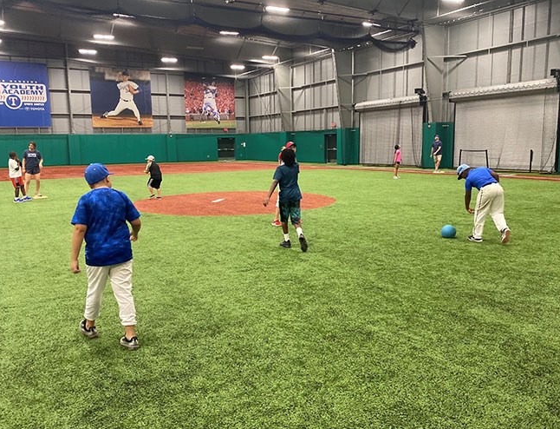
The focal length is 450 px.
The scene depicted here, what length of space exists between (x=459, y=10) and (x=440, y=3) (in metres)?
2.12

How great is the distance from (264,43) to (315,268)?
31.4 metres

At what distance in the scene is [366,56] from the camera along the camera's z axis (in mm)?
36542

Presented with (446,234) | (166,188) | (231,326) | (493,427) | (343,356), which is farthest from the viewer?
(166,188)

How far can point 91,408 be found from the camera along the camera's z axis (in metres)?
3.53

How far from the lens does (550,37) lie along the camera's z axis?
24.2m

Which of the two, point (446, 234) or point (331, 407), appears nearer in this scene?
point (331, 407)

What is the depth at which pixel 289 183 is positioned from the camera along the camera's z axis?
835 cm

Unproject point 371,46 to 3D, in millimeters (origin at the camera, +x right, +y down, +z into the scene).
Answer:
(7170, -13127, 34915)

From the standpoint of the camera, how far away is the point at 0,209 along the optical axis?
14542mm

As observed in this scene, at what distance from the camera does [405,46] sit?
28245mm

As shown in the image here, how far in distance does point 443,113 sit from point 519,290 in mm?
27009

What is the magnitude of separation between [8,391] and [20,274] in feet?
13.1

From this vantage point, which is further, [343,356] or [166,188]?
[166,188]

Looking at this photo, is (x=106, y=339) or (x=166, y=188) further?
(x=166, y=188)

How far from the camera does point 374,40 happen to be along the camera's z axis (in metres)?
26.3

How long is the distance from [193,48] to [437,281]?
30.0m

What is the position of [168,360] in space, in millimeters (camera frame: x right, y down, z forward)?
(-1061, 1394, 4287)

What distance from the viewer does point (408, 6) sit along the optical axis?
26422 mm

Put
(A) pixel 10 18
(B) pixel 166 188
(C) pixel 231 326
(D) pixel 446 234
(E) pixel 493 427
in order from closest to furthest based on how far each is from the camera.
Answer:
1. (E) pixel 493 427
2. (C) pixel 231 326
3. (D) pixel 446 234
4. (B) pixel 166 188
5. (A) pixel 10 18

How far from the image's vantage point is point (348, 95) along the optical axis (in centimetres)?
3787

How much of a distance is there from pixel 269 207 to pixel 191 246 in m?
5.25

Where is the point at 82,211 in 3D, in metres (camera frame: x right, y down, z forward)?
(-1.91, -0.03, 4.40)
